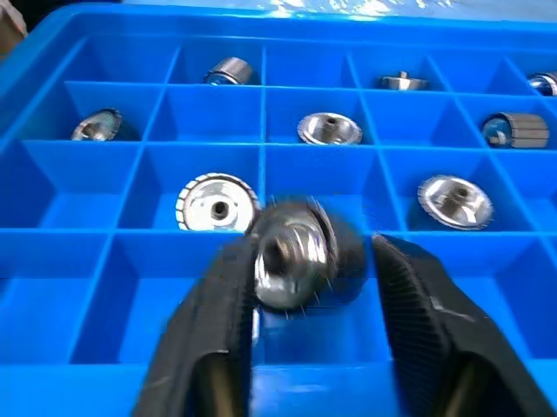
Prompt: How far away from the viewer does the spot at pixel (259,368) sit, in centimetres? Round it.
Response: Close to 8 centimetres.

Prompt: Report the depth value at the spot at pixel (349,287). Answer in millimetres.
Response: Around 94 millimetres.

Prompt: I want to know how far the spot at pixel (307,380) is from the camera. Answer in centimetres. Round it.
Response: Estimated at 8 centimetres.

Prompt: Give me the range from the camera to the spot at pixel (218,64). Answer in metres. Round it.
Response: I'd say 0.20 metres.

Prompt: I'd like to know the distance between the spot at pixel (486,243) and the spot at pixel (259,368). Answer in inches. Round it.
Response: 4 inches or so.

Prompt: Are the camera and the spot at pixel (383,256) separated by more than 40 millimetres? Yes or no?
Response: Yes.

